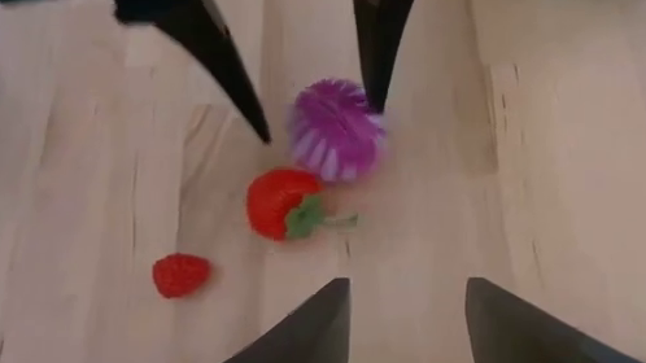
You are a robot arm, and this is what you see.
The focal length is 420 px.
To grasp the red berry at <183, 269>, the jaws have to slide left.
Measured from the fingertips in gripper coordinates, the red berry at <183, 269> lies 10.8 cm to the left, 4.3 cm down and 9.6 cm forward.
